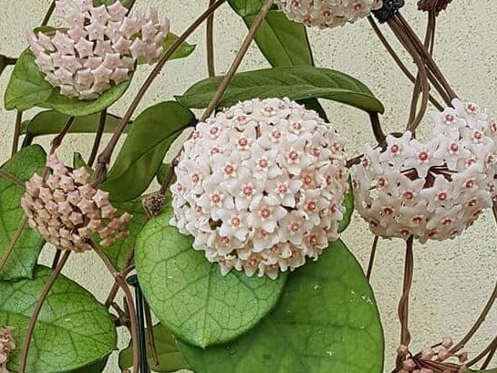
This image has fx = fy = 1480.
Q1. Hey, how wide's the spherical flower ball at pixel (261, 186)? [mm] No need to be exact.
A1. 71 millimeters

Q2. For this image, determine the depth of the green leaf at pixel (284, 87). [mm] No need to be exact.
A2. 698 millimeters

Q3. how long is the green leaf at pixel (284, 87)
[mm] No need to be exact.
A3. 93 millimeters

Q4. What depth does the camera see the spherical flower ball at pixel (261, 186) at? [mm] No need to be exact.
A4. 589 millimeters

Q5. How far is the spherical flower ball at pixel (261, 186) from the green leaf at pixel (284, 87)? [mm] No need to be exact.
A5. 123 millimeters

